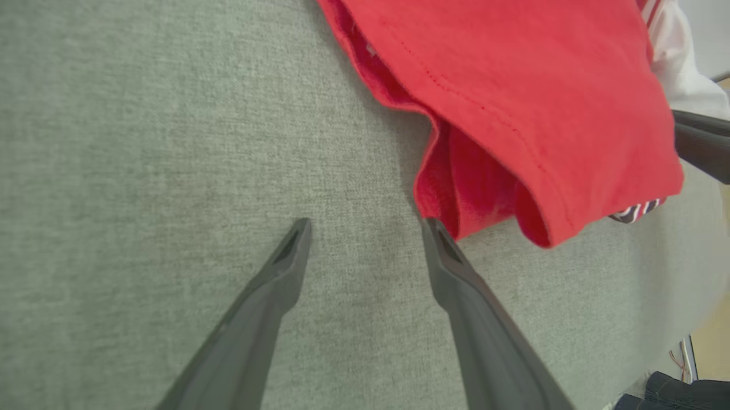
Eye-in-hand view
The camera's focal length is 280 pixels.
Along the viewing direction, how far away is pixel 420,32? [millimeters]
106 millimeters
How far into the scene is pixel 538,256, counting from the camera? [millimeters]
147 millimeters
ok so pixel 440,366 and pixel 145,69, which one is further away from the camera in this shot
pixel 440,366
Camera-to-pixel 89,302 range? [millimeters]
72 millimeters
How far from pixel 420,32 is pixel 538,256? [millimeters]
126 millimeters
